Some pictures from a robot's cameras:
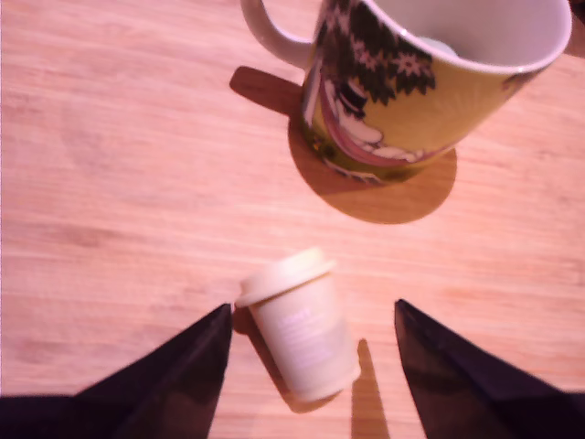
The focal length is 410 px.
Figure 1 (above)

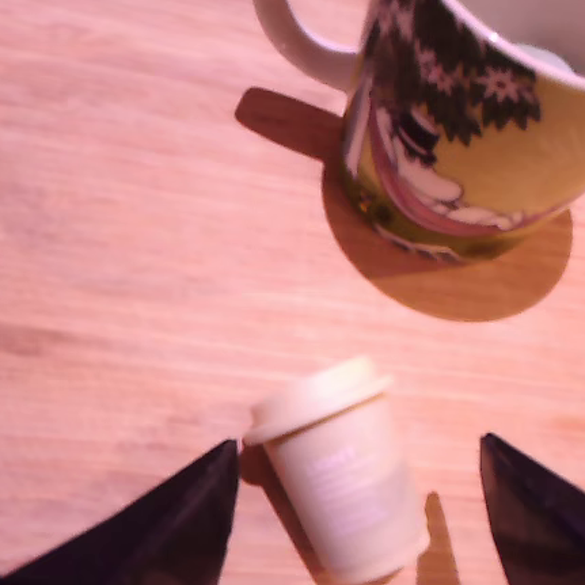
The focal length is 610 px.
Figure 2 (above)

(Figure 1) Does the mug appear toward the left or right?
right

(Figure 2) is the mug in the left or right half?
right

